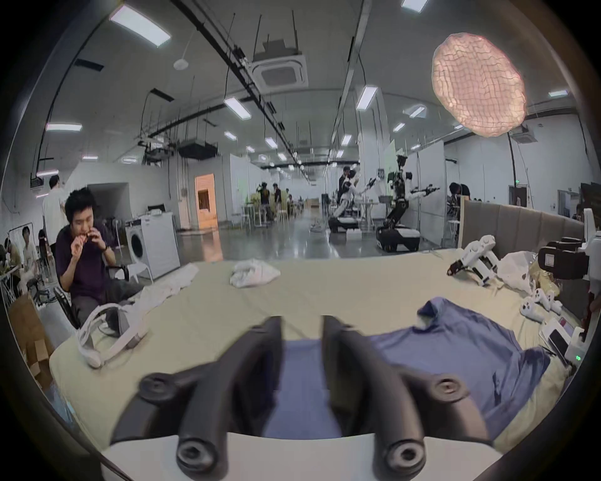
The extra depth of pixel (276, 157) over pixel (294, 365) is 6.75 meters.
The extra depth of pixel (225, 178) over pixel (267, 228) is 0.98 meters.
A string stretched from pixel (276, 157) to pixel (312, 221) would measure 3.55 meters.
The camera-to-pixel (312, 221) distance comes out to 5.81 meters.
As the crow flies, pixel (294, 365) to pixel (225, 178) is 7.26 meters.
